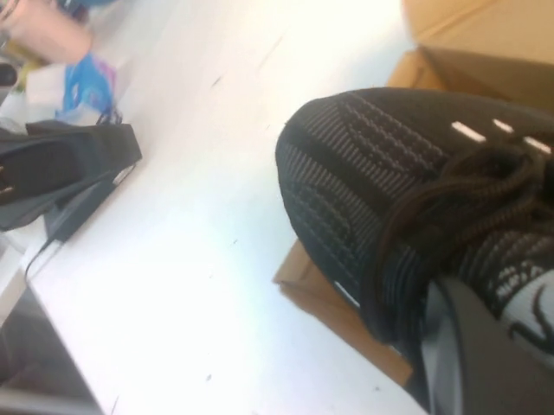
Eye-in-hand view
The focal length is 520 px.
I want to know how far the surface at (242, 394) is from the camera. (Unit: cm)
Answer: Roughly 53 centimetres.
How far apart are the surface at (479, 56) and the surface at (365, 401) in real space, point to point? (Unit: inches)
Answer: Roughly 11 inches.
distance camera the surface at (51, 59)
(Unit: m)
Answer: Roughly 1.19 metres.
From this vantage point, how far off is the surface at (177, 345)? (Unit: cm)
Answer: Roughly 62 centimetres.
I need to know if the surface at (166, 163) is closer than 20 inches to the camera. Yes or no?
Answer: No.
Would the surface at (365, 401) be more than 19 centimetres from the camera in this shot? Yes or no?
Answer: Yes.
